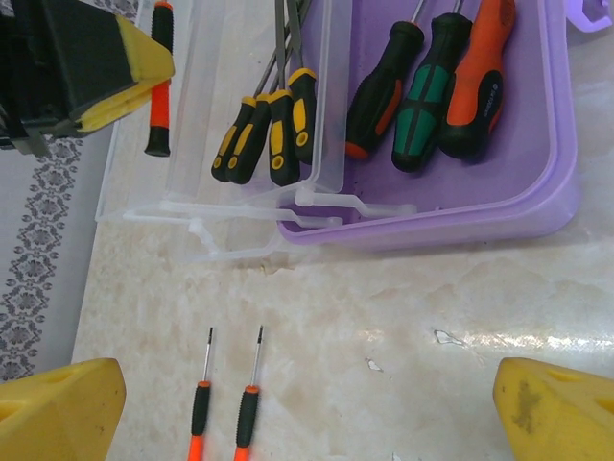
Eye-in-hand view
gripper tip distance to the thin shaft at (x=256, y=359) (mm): 239
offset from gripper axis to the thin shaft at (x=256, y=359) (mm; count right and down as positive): [-43, +161]
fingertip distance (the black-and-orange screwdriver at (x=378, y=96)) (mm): 212
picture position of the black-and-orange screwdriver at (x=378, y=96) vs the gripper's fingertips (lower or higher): higher
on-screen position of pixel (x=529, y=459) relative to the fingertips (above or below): below
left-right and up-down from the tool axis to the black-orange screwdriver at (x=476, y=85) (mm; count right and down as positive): [+92, -57]
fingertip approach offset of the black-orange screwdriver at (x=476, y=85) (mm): 150
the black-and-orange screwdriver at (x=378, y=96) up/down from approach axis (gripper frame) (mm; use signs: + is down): -46
